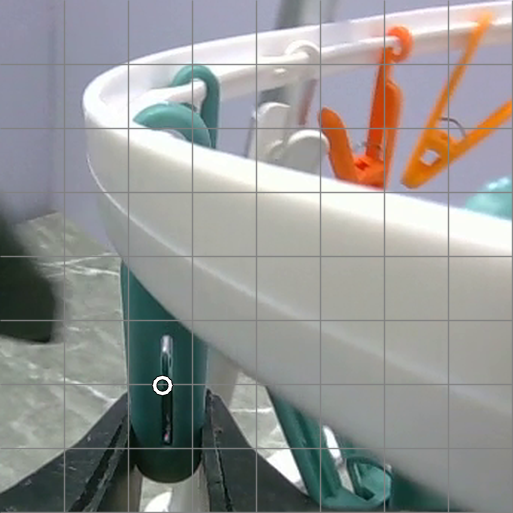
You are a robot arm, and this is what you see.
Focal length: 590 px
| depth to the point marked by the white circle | 11 cm |
